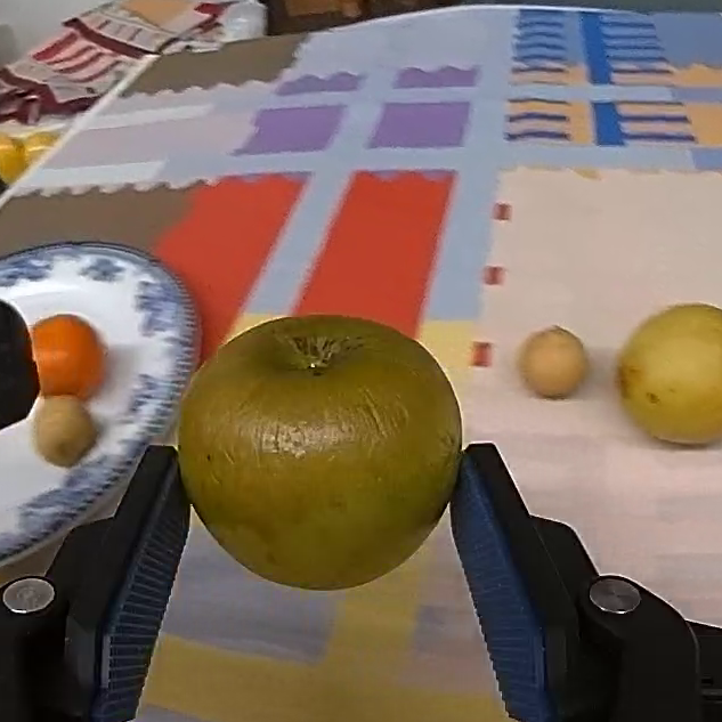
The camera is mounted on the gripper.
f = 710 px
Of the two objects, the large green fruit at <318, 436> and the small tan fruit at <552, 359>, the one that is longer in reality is the large green fruit.
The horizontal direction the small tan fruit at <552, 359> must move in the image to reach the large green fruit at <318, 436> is left.
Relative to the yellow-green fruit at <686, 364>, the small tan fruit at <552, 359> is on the left in the image.
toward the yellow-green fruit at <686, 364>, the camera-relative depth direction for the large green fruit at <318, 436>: farther
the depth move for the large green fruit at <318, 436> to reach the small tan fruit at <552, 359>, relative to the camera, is farther
